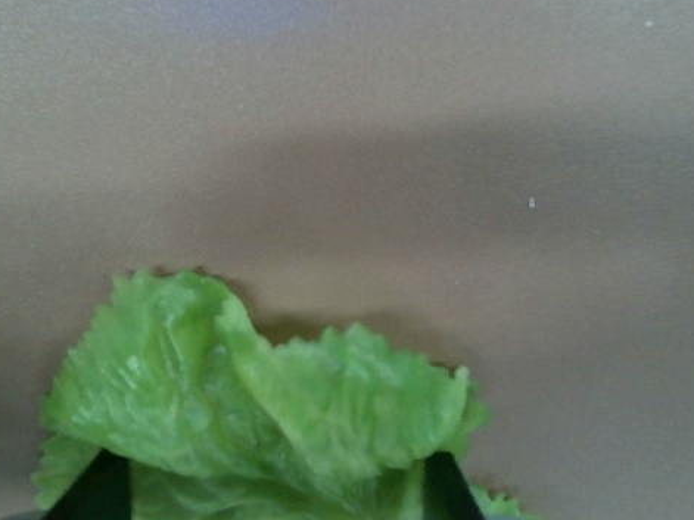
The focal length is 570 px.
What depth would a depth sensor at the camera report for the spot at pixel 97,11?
12.3 centimeters
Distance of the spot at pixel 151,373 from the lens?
13.0 centimeters
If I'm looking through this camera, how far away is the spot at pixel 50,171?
13.2 centimeters
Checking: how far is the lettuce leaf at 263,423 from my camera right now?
13.8 centimeters
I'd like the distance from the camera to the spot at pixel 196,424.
13.5 centimeters
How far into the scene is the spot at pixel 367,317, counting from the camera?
14.5 centimeters
